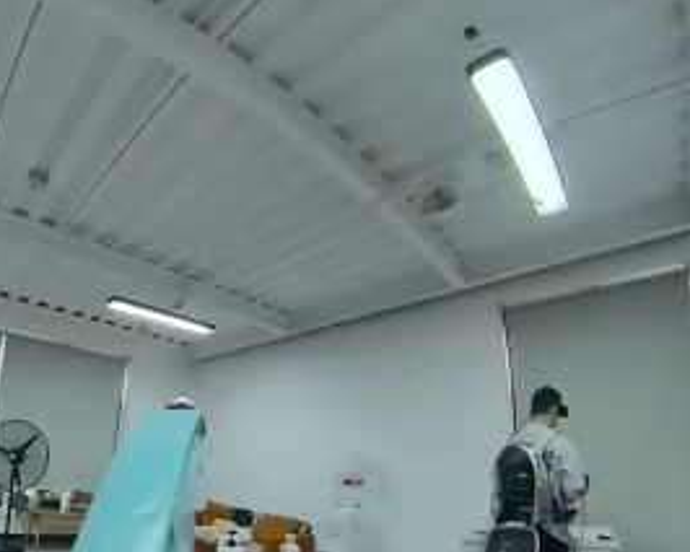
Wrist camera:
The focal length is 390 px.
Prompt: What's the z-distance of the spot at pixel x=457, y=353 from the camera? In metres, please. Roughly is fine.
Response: approximately 3.6 metres

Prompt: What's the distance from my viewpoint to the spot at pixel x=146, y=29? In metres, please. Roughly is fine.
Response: approximately 1.3 metres

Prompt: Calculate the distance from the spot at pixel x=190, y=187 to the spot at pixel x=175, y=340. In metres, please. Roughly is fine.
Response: approximately 3.3 metres

